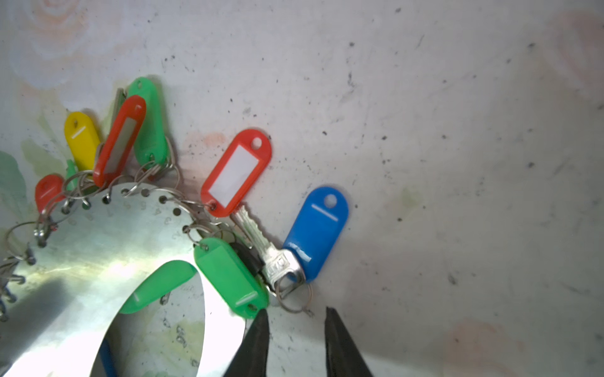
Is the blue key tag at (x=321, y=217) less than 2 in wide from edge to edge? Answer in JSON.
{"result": true}

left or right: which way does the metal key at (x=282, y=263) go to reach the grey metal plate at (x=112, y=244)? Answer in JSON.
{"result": "left"}

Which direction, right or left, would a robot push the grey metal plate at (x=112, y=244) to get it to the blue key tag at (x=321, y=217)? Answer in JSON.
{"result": "right"}

